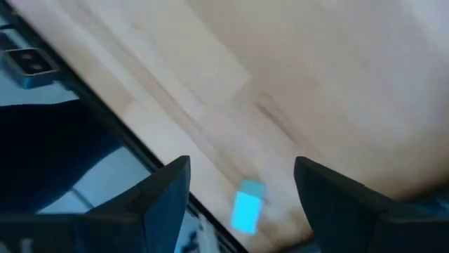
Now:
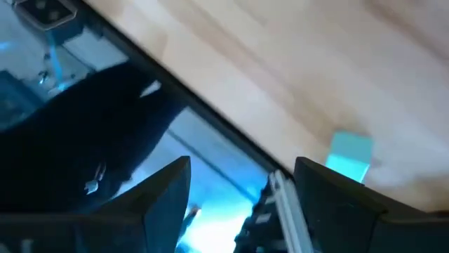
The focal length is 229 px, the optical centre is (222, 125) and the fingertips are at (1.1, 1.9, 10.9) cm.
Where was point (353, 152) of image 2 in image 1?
[253, 192]
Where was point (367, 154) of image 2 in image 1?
[263, 196]
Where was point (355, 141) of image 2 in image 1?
[255, 186]
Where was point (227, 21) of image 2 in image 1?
[181, 99]
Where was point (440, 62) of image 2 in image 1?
[292, 142]
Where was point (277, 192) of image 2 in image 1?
[200, 232]
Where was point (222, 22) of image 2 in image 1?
[178, 98]
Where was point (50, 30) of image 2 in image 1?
[28, 76]
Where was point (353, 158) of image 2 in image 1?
[253, 196]
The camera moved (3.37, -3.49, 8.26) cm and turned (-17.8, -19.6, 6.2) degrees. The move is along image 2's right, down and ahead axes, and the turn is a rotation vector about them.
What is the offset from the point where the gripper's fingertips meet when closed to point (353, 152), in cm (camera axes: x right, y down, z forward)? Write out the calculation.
Match in image 1: (253, 192)
Lens distortion: small
With the camera's turn undone = (253, 192) rotated by (17.8, 19.6, -6.2) degrees = (341, 113)
Disparity in y = 113 − 152 = -39 px
Pixels from centre = 113 − 125 = -12 px
Depth = (focal length × move down − pixels from centre × move ahead) / disparity = (229 × (-3.49) − (-12) × 8.26) / (-39) = (-799.21 − (-99.12)) / (-39) = -700.09 / (-39) = 18.0 cm
Right of the camera ≈ 10.5 cm
Down from the camera ≈ 2.1 cm
Offset = (right, down, depth) − fingertips = (10.5, 2.1, 18.0) − (1.1, 1.9, 10.9) = (9.4, 0.2, 7.1) cm
Is that point where the fingertips would close? no
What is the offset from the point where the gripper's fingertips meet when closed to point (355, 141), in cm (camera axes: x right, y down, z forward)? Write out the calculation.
Match in image 1: (255, 186)
Lens distortion: small
With the camera's turn undone = (255, 186) rotated by (17.8, 19.6, -6.2) degrees = (344, 107)
Disparity in y = 107 − 141 = -34 px
Pixels from centre = 107 − 125 = -18 px
Depth = (focal length × move down − pixels from centre × move ahead) / disparity = (229 × (-3.49) − (-18) × 8.26) / (-34) = (-799.21 − (-148.68)) / (-34) = -650.53 / (-34) = 19.1 cm
Right of the camera = (x − centre x) × depth / focal length = (355 − 222) × 19.1 / 229 = 11.1 cm
Down from the camera = (y − centre y) × depth / focal length = (141 − 125) × 19.1 / 229 = 1.3 cm
Offset = (right, down, depth) − fingertips = (11.1, 1.3, 19.1) − (1.1, 1.9, 10.9) = (10.0, -0.6, 8.2) cm
Is that point where the fingertips would close? no
